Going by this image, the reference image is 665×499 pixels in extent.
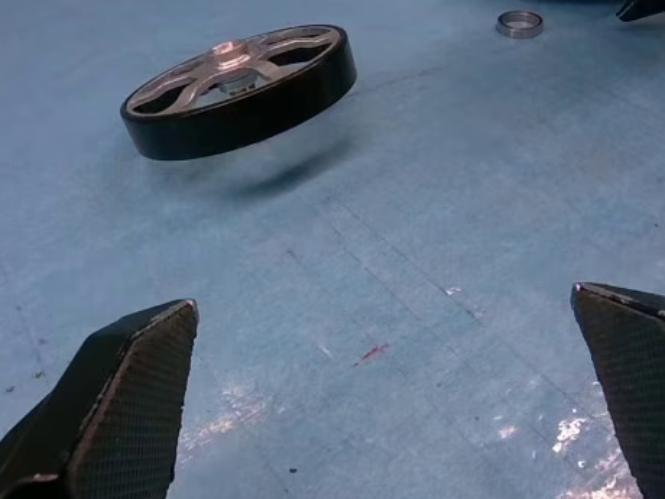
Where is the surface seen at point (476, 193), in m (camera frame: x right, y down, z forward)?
(0.047, -0.019, 0.187)

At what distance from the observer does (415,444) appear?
135 mm

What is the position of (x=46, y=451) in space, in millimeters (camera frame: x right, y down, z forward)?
(-31, 22, 62)

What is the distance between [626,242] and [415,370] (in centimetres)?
7.7

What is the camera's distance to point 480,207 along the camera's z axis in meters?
0.18

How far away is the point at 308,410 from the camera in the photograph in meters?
0.14

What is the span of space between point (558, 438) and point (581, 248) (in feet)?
0.20

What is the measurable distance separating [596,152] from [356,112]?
8.9 cm

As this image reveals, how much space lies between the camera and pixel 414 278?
0.547 feet

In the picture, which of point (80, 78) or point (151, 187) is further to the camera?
point (80, 78)

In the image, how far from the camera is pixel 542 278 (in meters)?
0.16

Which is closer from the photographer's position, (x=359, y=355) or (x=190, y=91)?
(x=359, y=355)

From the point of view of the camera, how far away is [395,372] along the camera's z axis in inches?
5.82

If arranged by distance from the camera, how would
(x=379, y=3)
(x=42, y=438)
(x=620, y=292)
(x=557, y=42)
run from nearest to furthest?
(x=42, y=438) → (x=620, y=292) → (x=557, y=42) → (x=379, y=3)

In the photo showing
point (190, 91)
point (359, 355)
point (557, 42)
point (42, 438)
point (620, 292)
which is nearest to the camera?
point (42, 438)

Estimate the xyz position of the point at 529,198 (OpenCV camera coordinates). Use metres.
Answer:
(0.064, -0.016, 0.184)

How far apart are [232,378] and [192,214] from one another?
65mm

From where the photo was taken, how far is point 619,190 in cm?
18.4

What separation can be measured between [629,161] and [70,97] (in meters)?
0.23

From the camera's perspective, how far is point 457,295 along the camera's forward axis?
0.530ft

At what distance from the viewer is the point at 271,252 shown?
0.584 feet

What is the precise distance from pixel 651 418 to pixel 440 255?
3.67 inches

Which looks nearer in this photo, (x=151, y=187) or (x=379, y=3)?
(x=151, y=187)
